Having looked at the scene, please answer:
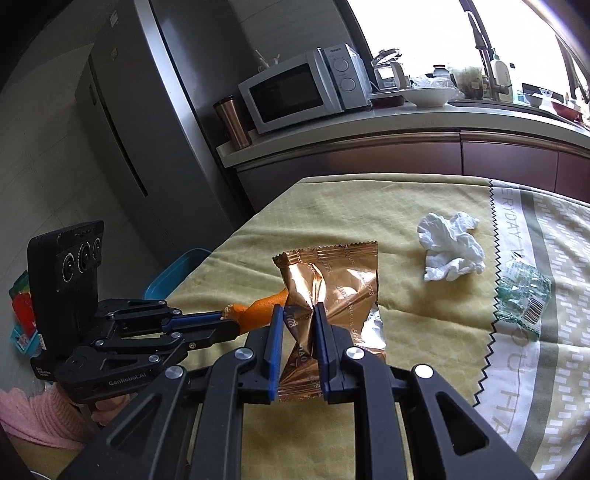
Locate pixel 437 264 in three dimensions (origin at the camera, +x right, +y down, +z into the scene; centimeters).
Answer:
(13.0, 0.7, 18.0)

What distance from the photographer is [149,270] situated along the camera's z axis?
4.426 ft

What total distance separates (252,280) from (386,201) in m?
0.210

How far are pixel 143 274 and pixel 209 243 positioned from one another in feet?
2.582

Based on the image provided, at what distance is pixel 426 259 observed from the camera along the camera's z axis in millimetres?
191

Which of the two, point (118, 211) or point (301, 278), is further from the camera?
point (118, 211)

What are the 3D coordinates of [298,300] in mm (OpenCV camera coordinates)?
(1, 24, 122)

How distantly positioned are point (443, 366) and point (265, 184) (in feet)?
2.361

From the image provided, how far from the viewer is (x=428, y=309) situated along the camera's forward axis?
0.157 metres

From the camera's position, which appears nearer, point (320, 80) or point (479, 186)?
point (479, 186)

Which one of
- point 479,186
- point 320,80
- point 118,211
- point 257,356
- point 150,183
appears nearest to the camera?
point 257,356

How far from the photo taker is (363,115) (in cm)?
52.7

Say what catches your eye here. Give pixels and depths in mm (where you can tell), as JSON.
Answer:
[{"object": "grey-and-white printed cloth", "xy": [546, 369]}, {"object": "crumpled copper-coloured foil wrapper", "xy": [332, 281], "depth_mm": 141}, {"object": "crushed clear plastic wrapper", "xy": [524, 295]}, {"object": "crumpled white tissue", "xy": [450, 251], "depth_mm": 176}]

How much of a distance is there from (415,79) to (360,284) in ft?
3.335

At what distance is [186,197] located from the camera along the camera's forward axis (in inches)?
31.28

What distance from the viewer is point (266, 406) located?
0.469 ft

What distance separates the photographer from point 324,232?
0.929ft

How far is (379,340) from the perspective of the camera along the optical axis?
0.396 feet
